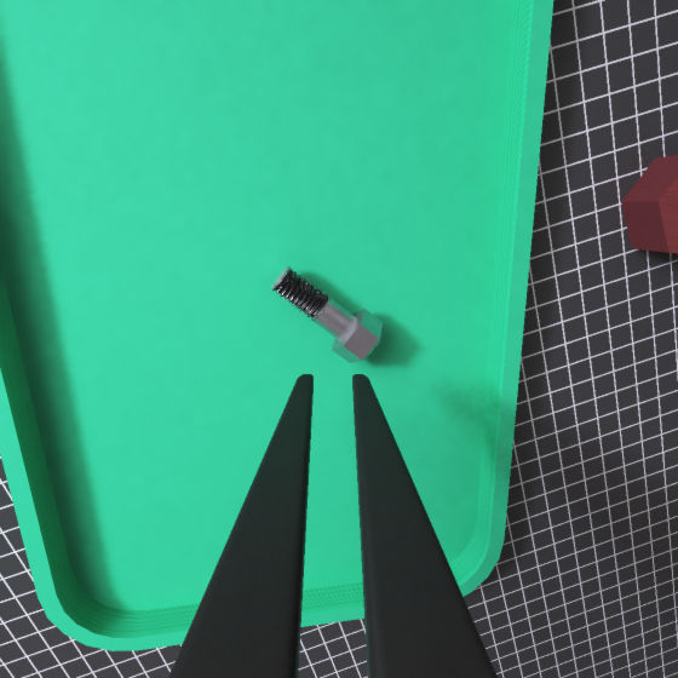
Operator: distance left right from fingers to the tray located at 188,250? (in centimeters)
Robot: Left by 5.6 cm
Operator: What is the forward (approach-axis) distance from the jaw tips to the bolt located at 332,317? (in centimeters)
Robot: 3.9 cm
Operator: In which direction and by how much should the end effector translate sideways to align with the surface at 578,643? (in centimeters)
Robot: Right by 14.5 cm
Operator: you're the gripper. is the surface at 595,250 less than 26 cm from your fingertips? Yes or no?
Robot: Yes
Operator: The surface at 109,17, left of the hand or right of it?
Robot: Left
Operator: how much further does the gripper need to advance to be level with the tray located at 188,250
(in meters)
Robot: 0.055 m
